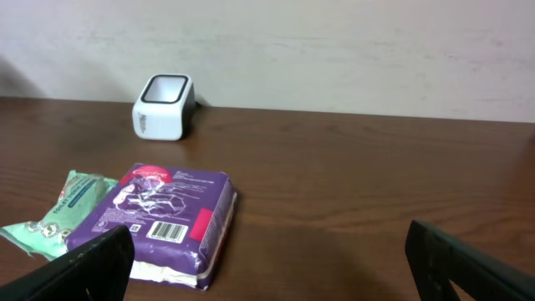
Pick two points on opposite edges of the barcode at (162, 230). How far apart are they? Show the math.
Actual size ≈ 3.0 cm
Endpoints: (150, 228), (184, 234)
Size in pixels = √((184 - 150)² + (234 - 228)²) = 35 px
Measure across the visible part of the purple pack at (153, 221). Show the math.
Actual size ≈ 12.7 cm
Endpoints: (91, 212), (225, 233)
Size in pixels = √((225 - 91)² + (233 - 212)²) = 136 px
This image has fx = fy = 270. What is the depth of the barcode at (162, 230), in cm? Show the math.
Distance from the camera = focal length × actual size / size in pixels = 270 × 3.0 / 35 = 23.1 cm
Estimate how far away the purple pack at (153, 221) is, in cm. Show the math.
Distance from the camera = focal length × actual size / size in pixels = 270 × 12.7 / 136 = 25.2 cm
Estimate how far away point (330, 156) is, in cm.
44.0
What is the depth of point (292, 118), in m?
0.559
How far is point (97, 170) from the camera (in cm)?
40.8
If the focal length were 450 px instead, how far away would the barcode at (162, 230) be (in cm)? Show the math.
Distance from the camera = focal length × actual size / size in pixels = 450 × 3.0 / 35 = 38.6 cm
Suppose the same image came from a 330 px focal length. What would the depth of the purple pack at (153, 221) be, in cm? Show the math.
Distance from the camera = focal length × actual size / size in pixels = 330 × 12.7 / 136 = 30.8 cm
